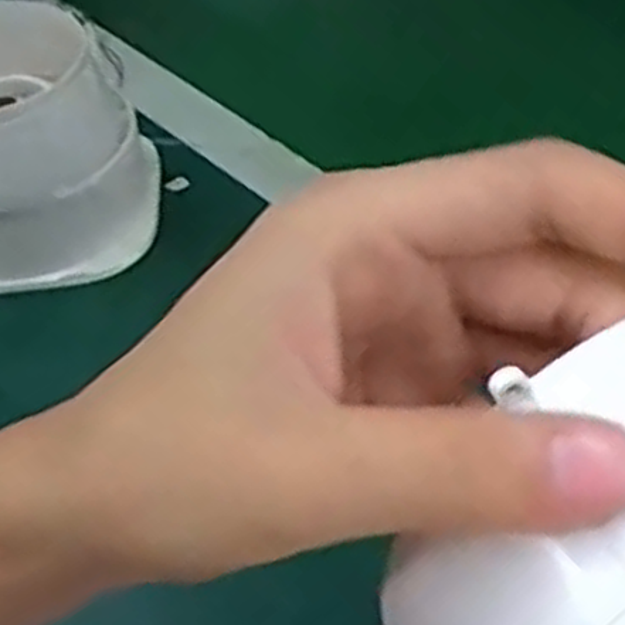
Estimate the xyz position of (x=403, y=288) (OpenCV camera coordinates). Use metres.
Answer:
(0.017, -0.004, 0.200)

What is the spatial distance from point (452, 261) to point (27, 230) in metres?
0.385

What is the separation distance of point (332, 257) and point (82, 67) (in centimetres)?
36.4

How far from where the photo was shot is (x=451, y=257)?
19.7 cm

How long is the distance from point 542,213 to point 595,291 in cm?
2.0

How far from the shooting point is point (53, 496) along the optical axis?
0.206 meters

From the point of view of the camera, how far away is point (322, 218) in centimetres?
19.4

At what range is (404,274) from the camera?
0.647ft

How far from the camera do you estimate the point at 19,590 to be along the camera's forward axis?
238mm

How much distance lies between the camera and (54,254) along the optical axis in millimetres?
555

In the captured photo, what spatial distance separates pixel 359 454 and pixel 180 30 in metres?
0.929

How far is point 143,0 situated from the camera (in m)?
0.980

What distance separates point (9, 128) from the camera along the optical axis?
0.504m

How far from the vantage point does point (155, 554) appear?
0.198 m

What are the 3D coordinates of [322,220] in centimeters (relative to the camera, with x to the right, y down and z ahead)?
(0.2, -1.7, 19.4)

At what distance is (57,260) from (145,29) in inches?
18.03

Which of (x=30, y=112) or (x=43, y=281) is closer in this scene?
(x=30, y=112)

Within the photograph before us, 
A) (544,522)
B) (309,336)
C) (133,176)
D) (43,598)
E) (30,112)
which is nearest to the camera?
(544,522)

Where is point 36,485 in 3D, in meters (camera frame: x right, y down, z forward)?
(-0.055, 0.035, 0.212)

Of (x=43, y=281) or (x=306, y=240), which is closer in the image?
(x=306, y=240)

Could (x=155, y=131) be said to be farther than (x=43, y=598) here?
Yes

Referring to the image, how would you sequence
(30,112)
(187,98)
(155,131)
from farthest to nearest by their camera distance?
1. (187,98)
2. (155,131)
3. (30,112)
